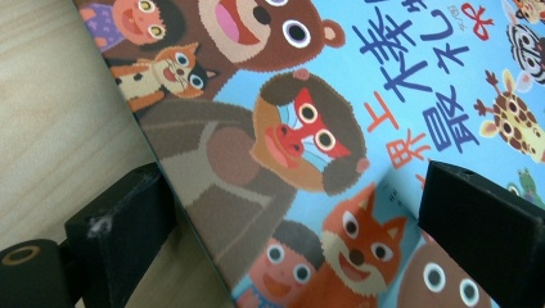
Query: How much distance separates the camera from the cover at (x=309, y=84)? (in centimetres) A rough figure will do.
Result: 9 cm.
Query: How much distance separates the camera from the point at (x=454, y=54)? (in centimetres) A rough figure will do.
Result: 14 cm.
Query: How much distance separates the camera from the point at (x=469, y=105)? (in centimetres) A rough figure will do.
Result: 13 cm.
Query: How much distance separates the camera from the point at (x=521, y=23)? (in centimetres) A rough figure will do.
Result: 16 cm.
